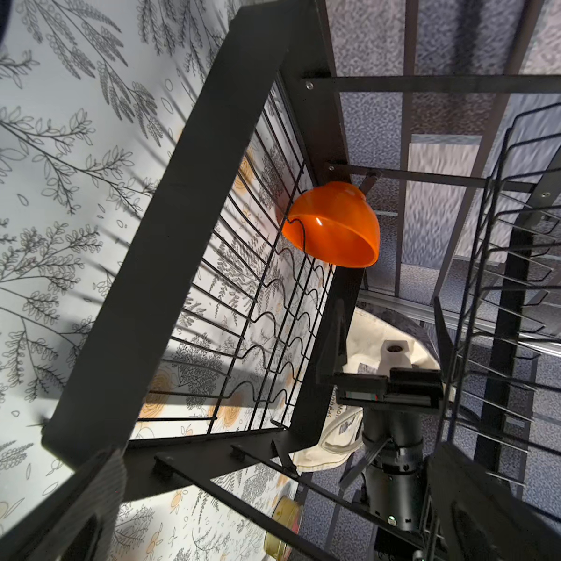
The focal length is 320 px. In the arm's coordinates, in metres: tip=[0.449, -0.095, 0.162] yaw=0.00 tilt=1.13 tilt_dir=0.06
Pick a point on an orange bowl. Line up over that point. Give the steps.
Orange bowl: at (330, 217)
Going straight down, the gripper lands at: (13, 341)
Offset right in the picture: about 0.228 m
Offset up in the picture: about 0.015 m
Picture right, in the arm's axes = (cos(yaw), sin(yaw)) = (cos(0.00), sin(0.00)) = (1.000, 0.000)
Picture up, in the arm's axes = (-sin(yaw), cos(yaw)) = (0.000, 1.000)
Move = offset right * picture right + offset up * picture up = 0.228 * (1.000, 0.000) + 0.015 * (0.000, 1.000) = (0.228, 0.015) m
Goal = tip + move = (0.449, -0.095) + (0.228, 0.015) = (0.677, -0.080) m
Length of the move = sqrt(0.228^2 + 0.015^2) = 0.228 m
Lined up before the move (within 0.02 m)? 0.228 >= 0.02, so no
